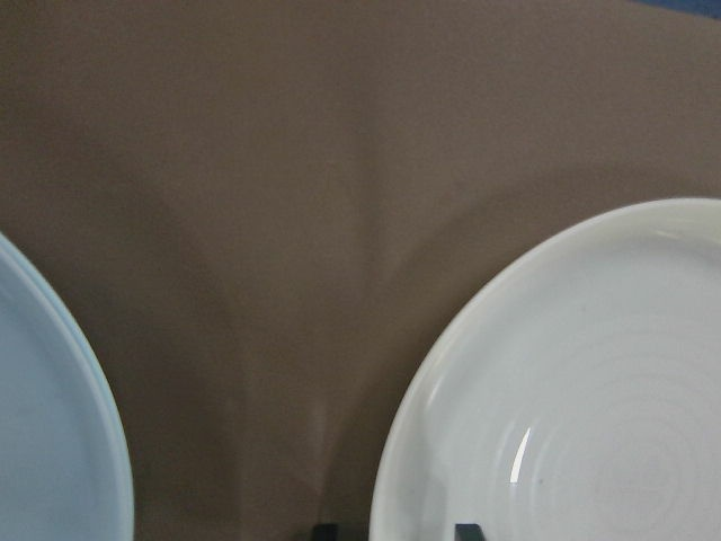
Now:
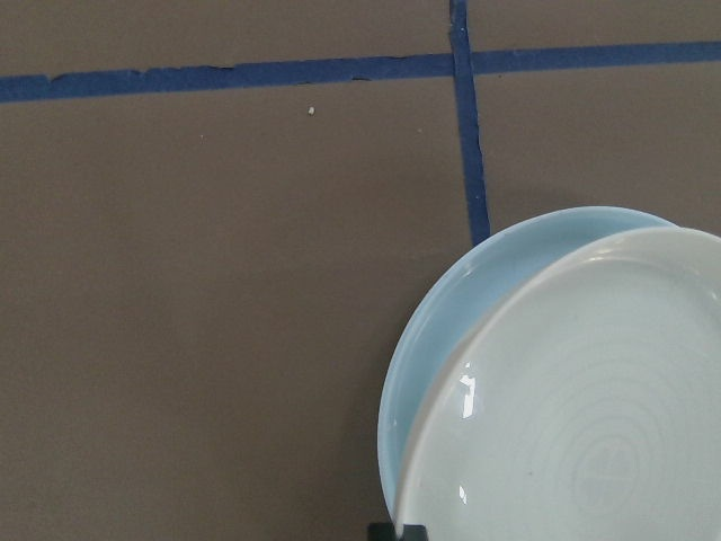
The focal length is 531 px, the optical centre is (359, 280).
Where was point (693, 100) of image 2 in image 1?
out of view
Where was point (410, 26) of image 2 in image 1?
out of view
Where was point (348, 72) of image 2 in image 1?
out of view
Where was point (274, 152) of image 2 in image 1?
out of view
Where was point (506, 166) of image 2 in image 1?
out of view
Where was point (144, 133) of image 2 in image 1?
out of view
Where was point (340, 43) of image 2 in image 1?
out of view
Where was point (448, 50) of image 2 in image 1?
out of view
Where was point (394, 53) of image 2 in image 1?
out of view
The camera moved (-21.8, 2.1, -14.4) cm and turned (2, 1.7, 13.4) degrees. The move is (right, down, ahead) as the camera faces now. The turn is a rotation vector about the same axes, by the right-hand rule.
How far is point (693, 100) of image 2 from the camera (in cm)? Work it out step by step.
In image 1: out of view, so can't triangulate
Depth by eye: about 27.8 cm
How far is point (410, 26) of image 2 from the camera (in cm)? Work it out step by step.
In image 1: out of view, so can't triangulate
Depth by eye: about 24.4 cm
